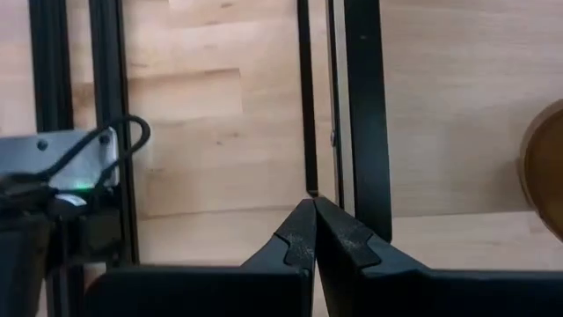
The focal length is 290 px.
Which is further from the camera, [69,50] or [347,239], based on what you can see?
[69,50]

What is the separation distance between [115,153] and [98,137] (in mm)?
20

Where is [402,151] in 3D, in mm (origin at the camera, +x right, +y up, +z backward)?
(110, 9, -262)

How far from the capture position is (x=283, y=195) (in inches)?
10.40

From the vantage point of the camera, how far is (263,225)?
0.867ft

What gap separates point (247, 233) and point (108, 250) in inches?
4.46

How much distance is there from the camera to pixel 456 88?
26.2 centimetres

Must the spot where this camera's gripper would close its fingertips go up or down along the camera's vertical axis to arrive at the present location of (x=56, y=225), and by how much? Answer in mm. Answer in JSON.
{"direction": "down", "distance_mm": 25}

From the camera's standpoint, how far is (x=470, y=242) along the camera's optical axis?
26.0cm

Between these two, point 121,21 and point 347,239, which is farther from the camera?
point 121,21

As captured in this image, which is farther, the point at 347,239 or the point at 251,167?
the point at 251,167

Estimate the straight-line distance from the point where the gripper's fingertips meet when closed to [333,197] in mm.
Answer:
159

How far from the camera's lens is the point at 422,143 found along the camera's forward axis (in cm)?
26.2

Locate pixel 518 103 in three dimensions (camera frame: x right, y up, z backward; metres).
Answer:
(0.218, 0.053, -0.260)

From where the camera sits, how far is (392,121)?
0.861 feet

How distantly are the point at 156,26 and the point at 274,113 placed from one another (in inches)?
5.46

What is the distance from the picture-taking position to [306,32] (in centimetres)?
26.5

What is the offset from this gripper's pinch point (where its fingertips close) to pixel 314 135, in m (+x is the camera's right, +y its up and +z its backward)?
(0.019, 0.043, -0.154)

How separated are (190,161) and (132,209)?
68 mm

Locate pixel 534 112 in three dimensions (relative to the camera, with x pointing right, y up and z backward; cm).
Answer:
(23.2, 4.5, -26.0)

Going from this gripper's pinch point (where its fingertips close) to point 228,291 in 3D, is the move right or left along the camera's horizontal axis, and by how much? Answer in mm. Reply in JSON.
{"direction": "left", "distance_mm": 17}

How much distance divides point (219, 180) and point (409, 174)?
176mm

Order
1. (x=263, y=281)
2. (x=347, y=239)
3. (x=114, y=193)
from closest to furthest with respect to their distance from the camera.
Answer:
(x=263, y=281), (x=347, y=239), (x=114, y=193)

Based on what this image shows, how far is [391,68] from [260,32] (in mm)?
126

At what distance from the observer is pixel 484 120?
0.856 feet

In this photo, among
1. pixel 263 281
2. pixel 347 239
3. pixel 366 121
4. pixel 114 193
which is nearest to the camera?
pixel 263 281

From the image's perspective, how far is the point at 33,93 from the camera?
262 millimetres
